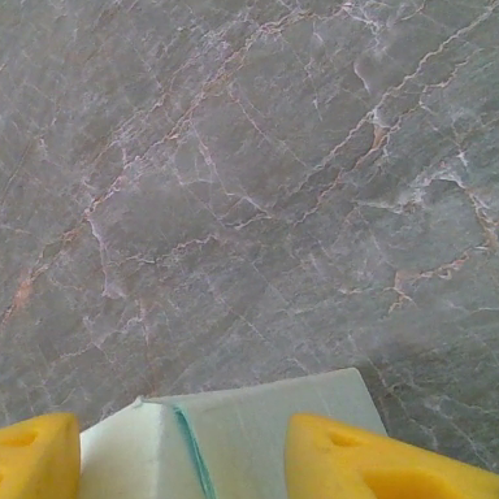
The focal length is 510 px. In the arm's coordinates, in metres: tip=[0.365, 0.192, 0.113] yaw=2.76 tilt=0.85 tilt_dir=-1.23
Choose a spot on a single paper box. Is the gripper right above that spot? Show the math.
Single paper box: pixel (263, 412)
Spot straight below the gripper: (244, 418)
Gap right in the image: about -0.003 m
Gap up in the image: about 0.000 m
Image right, in the arm's axes = (cos(yaw), sin(yaw)) = (cos(2.76), sin(2.76)) = (-0.928, 0.372)
Image up, in the arm's axes = (-sin(yaw), cos(yaw)) = (-0.372, -0.928)
Move = gap right * image right + gap up * image up = -0.003 * (-0.928, 0.372) + 0.000 * (-0.372, -0.928) = (0.003, -0.001) m
New position = tip + move = (0.365, 0.192) + (0.003, -0.001) = (0.368, 0.191) m
Length of the move = sqrt(0.003^2 + (-0.001)^2) = 0.003 m
Lined up (within 0.02 m)? 0.003 < 0.02, so yes
